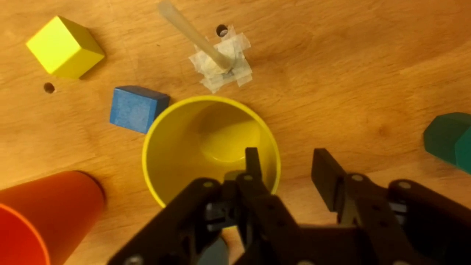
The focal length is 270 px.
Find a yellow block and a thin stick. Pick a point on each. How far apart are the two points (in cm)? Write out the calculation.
Yellow block: pixel (64, 48), depth ≈ 19.8 cm
Thin stick: pixel (195, 36), depth ≈ 15.2 cm
Difference across the image ≈ 10.3 cm
Depth difference = 19.8 - 15.2 = 4.6 cm
Distance = sqrt(difference across the image^2 + depth difference^2) = sqrt(10.3^2 + 4.6^2) = 11.3 cm
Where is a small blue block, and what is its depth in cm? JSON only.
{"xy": [135, 108], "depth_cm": 20.3}
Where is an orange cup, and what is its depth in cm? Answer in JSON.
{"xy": [59, 209], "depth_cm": 19.5}
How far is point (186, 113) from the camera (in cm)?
17.3
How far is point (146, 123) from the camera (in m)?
0.205
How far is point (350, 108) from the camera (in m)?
0.216
